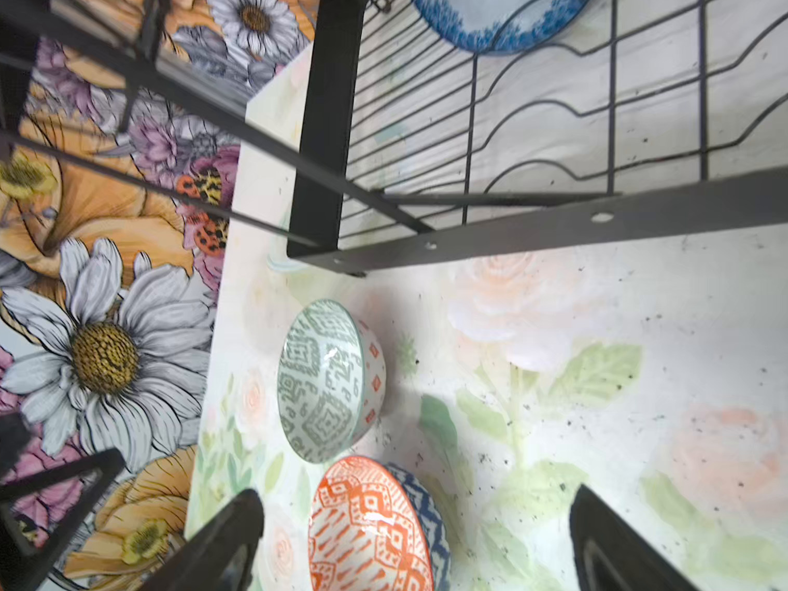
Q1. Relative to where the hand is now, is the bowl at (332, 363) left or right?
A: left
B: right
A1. A

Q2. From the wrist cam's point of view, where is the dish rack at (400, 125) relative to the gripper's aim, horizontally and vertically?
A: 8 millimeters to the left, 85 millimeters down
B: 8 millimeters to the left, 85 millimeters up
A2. B

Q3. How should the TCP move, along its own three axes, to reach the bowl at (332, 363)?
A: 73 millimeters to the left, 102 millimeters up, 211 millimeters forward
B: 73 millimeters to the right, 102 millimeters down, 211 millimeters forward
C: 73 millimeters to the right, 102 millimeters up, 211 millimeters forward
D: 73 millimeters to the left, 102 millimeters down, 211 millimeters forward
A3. D

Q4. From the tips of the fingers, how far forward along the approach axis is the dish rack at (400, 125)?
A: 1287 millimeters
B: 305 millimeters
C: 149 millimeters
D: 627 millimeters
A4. B

